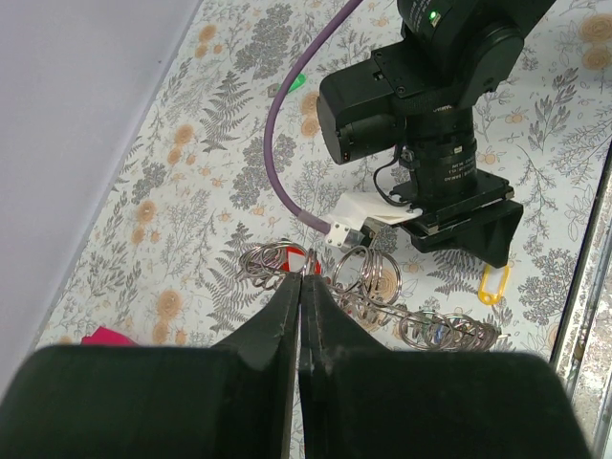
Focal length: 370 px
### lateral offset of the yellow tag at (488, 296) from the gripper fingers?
19.4 cm to the right

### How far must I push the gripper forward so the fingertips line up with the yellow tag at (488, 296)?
~11.7 cm

